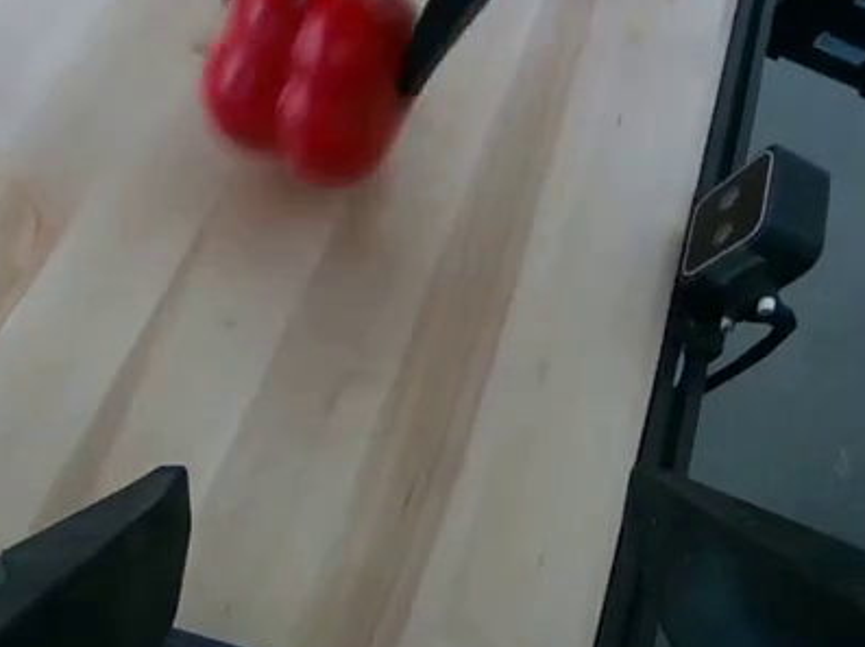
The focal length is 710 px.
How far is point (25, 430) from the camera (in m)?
0.237
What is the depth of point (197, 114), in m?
0.291
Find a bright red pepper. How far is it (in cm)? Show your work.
Position in the image: (306, 103)
Opposite edges: (223, 33), (406, 103)
Size in pixels = √((406 - 223)² + (103 - 33)²) = 196 px
Actual size ≈ 6.3 cm
Distance = focal length × actual size / size in pixels = 710 × 6.3 / 196 = 22.8 cm
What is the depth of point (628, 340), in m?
0.287
